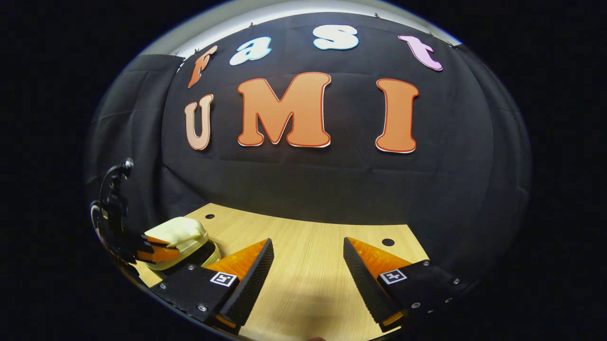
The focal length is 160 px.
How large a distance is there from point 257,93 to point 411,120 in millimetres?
532

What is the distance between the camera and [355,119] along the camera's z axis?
0.420 metres

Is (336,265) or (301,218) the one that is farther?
(301,218)

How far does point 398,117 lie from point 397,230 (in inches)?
20.40

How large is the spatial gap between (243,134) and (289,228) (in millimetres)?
465

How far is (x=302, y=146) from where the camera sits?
1.633ft

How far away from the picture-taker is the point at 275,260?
45.2 centimetres

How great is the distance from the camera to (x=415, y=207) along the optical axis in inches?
20.09

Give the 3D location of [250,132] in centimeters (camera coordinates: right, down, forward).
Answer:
(-18.8, -21.8, 52.0)

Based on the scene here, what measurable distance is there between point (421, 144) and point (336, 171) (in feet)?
1.054

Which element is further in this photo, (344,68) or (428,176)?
(428,176)

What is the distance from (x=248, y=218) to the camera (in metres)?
0.700

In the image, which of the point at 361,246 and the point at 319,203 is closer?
the point at 361,246

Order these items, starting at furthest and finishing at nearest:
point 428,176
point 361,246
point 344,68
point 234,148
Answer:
point 234,148, point 428,176, point 344,68, point 361,246

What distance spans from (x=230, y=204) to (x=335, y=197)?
0.519 metres

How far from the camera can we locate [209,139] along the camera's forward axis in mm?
580

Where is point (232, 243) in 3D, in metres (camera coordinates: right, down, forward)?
(-0.265, 0.253, 0.514)

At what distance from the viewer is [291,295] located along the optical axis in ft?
1.030

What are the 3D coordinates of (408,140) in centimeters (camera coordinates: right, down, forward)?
(34.2, -16.2, 40.3)

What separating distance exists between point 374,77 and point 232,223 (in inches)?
33.67

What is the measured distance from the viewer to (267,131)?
0.503 metres

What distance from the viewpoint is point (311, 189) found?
1.881 feet

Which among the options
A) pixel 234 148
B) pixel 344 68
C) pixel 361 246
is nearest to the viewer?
pixel 361 246
